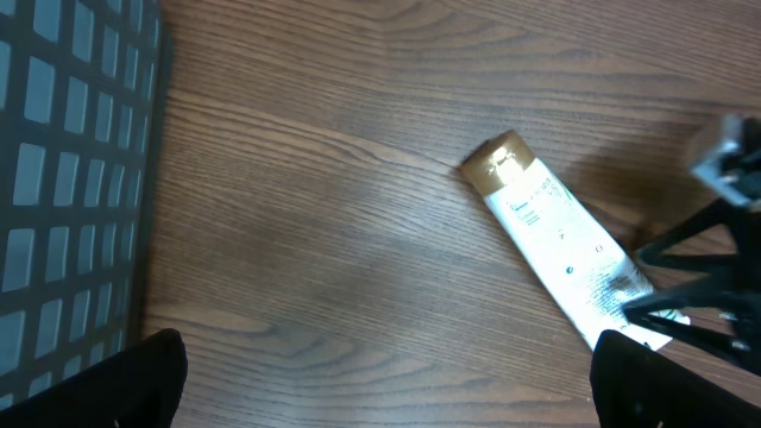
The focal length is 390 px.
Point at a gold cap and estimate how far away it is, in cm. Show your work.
Pixel: (495, 165)
Opposite edges: (472, 183), (523, 142)
Size in the image = sqrt((523 - 472)^2 + (183 - 142)^2) = 65 px
Real size ≈ 4.9 cm
Distance = focal length * real size / size in the image = 390 * 4.9 / 65 = 29.4 cm
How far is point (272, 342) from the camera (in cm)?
30.8
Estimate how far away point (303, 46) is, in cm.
31.0
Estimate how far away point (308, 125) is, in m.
0.31
